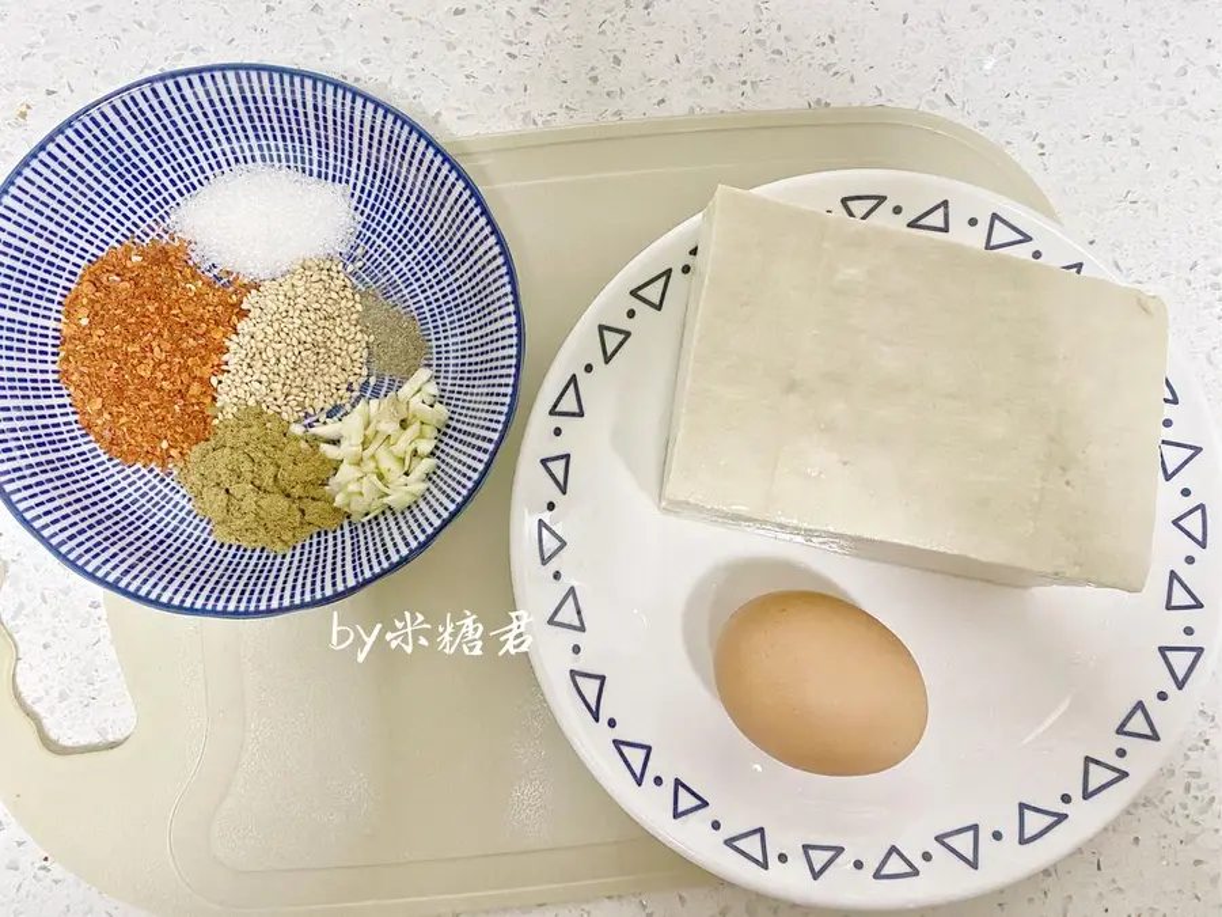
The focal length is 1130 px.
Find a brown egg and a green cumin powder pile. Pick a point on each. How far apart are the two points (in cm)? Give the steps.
Brown egg: at (819, 684), depth ~ 26.9 cm
Green cumin powder pile: at (260, 482), depth ~ 30.1 cm
Gap across the image ~ 15.1 cm
Depth gap = 30.1 - 26.9 = 3.2 cm
Distance = sqrt(gap across the image**2 + depth gap**2) = sqrt(15.1**2 + 3.2**2) = 15.4 cm
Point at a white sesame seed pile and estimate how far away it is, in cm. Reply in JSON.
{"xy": [296, 345], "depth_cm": 31.7}
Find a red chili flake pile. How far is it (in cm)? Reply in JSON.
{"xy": [147, 349], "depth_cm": 31.5}
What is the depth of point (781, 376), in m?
0.261
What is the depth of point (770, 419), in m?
0.260
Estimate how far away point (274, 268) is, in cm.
32.2
